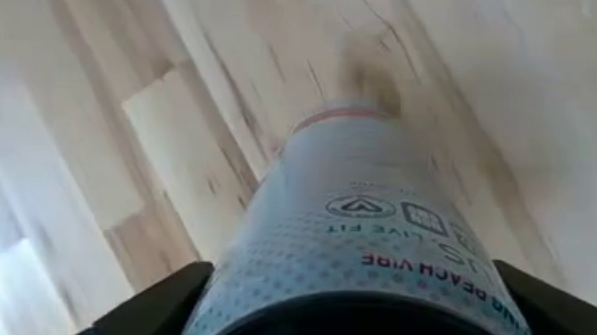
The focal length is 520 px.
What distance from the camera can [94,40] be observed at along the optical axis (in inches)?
9.80

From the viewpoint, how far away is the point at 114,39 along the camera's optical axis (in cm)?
24.6

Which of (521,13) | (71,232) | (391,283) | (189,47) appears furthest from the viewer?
(71,232)

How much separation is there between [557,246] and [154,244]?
0.18 metres

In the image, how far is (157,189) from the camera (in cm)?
24.8

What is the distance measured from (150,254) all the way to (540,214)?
178 millimetres

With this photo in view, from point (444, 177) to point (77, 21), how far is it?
0.607 ft

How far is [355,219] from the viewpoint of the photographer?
86 millimetres

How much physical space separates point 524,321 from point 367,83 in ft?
0.50

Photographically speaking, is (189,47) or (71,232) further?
(71,232)

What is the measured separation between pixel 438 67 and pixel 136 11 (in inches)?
5.43

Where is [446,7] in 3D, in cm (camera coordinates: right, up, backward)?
(5.8, 6.3, -20.6)

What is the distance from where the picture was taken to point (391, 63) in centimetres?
21.4

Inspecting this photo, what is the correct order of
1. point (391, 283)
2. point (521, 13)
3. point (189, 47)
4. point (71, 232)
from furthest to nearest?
point (71, 232)
point (189, 47)
point (521, 13)
point (391, 283)

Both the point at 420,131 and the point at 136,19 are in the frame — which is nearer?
the point at 420,131

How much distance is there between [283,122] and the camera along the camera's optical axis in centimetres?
22.9

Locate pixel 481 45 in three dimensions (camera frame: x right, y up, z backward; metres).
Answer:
(0.072, 0.048, -0.204)

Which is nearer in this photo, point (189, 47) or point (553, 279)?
point (553, 279)

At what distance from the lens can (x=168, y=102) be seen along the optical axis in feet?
0.79

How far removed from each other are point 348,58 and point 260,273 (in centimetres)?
15.8

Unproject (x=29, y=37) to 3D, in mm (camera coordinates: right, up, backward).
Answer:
(-133, 64, -258)

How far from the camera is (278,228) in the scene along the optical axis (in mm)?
88

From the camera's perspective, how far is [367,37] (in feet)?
0.71
